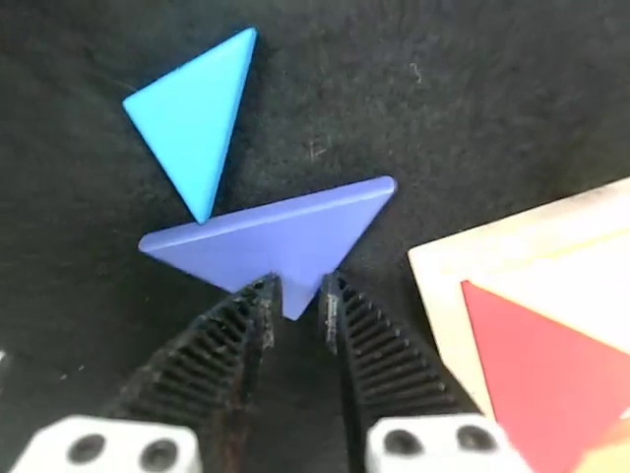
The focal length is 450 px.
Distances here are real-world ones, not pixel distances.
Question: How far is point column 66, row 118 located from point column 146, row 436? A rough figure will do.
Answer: Approx. 8 centimeters.

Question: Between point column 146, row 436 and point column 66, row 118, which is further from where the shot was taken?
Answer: Point column 66, row 118.

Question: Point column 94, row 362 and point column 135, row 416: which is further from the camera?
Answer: Point column 94, row 362.

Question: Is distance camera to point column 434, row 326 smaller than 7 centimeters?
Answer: No.

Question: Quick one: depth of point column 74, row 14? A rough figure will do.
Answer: Approx. 10 centimeters.

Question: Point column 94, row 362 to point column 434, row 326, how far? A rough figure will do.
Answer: Approx. 10 centimeters.

